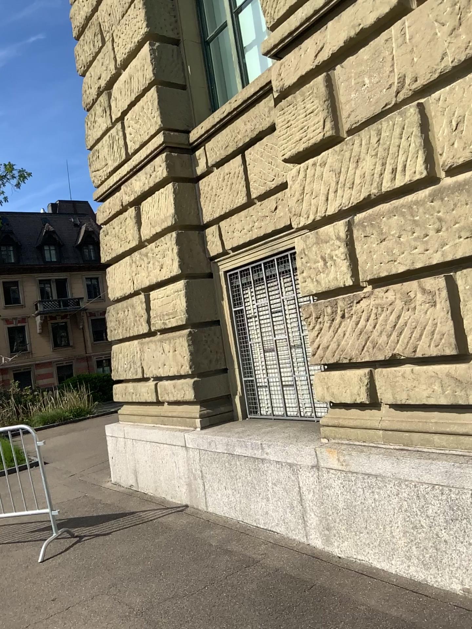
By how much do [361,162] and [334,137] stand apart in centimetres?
32

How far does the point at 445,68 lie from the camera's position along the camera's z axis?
9.39ft

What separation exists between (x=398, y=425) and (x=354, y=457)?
386mm

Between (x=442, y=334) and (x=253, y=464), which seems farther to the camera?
(x=253, y=464)

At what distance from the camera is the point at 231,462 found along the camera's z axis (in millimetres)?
4445

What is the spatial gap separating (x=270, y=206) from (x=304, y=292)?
3.95 feet

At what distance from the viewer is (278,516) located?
3947 millimetres

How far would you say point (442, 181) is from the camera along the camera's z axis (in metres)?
2.88

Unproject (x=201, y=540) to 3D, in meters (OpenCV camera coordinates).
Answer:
(-0.26, 1.79, 4.02)

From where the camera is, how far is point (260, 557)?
3.56 metres

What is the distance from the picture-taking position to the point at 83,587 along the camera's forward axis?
11.8ft

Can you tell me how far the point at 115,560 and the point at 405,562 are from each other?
2127mm

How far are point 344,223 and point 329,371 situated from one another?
101 centimetres

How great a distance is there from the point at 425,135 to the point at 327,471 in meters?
2.22

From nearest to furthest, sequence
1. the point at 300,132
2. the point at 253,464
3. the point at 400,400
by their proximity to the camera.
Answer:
the point at 400,400
the point at 300,132
the point at 253,464

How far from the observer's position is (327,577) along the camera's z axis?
3191 millimetres

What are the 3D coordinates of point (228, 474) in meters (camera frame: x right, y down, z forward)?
(-0.05, 1.42, 4.47)

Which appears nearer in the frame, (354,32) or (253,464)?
(354,32)

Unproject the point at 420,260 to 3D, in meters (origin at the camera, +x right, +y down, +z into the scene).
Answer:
(1.07, -0.27, 3.02)

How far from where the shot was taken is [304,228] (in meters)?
3.75

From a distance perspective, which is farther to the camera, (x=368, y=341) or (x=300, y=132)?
(x=300, y=132)

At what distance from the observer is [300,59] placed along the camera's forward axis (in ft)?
12.1

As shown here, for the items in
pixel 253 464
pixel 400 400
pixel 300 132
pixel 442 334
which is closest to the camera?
pixel 442 334
